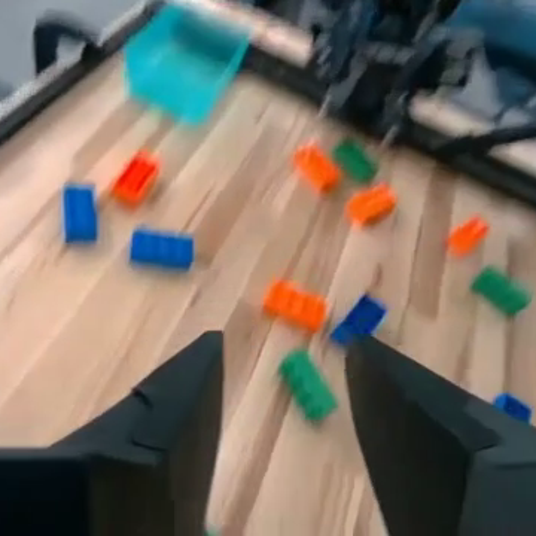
The side of the image the blue brick seen at x=164, y=250 must move toward to reach the green brick seen at x=300, y=372 is the right.
Horizontal move in the image needed to bring the blue brick seen at x=164, y=250 to the red-orange block seen at x=291, y=304: right.
Sliding the green brick seen at x=300, y=372 over to the blue brick seen at x=164, y=250 would move it in the image in this vertical direction: up.
